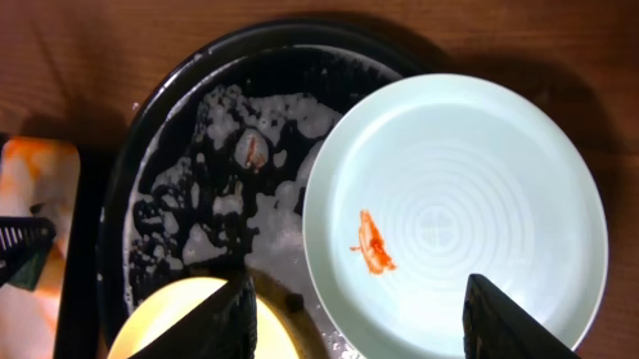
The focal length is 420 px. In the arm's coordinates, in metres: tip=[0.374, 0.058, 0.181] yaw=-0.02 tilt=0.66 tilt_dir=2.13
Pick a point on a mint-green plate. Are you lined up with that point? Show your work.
Mint-green plate: at (462, 224)
Going straight down, the gripper lands at: (468, 244)
Gap right in the image ≈ -0.003 m
Gap up in the image ≈ 0.012 m
Image right, in the arm's axes = (cos(yaw), sin(yaw)) = (cos(-0.02), sin(-0.02)) = (1.000, -0.020)
Image up, in the arm's axes = (-sin(yaw), cos(yaw)) = (0.020, 1.000)
Move = gap right × image right + gap up × image up = -0.003 × (1.000, -0.020) + 0.012 × (0.020, 1.000) = (-0.003, 0.012) m
Goal = tip + move = (0.374, 0.058) + (-0.003, 0.012) = (0.371, 0.070) m
Length of the move = √((-0.003)² + 0.012²) = 0.012 m
Lined up (within 0.02 m)? 0.012 < 0.02, so yes
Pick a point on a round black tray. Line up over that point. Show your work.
Round black tray: at (129, 187)
Going straight down, the gripper lands at: (468, 244)
Gap right in the image ≈ -0.304 m
Gap up in the image ≈ 0.038 m
Image right, in the arm's axes = (cos(yaw), sin(yaw)) = (cos(-0.02), sin(-0.02)) = (1.000, -0.020)
Image up, in the arm's axes = (-sin(yaw), cos(yaw)) = (0.020, 1.000)
Move = gap right × image right + gap up × image up = -0.304 × (1.000, -0.020) + 0.038 × (0.020, 1.000) = (-0.303, 0.044) m
Goal = tip + move = (0.374, 0.058) + (-0.303, 0.044) = (0.071, 0.102) m
Length of the move = √((-0.303)² + 0.044²) = 0.306 m
Lined up already (within 0.02 m)? 0.306 ≥ 0.02, so no
